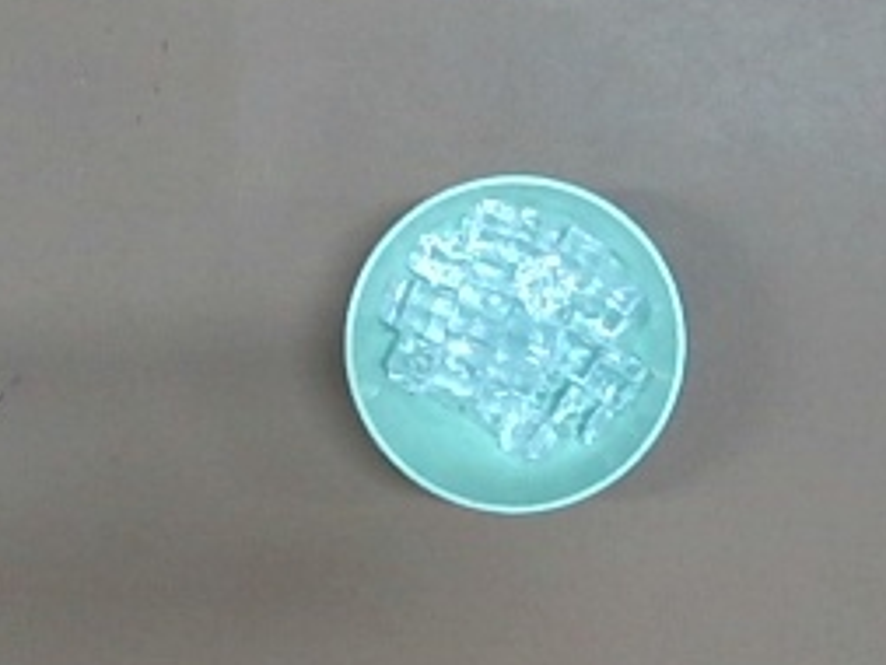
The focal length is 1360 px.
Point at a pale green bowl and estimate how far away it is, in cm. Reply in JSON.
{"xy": [432, 439], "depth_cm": 56.5}
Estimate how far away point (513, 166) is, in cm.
57.7
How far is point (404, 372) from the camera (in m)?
0.565
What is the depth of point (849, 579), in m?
0.604
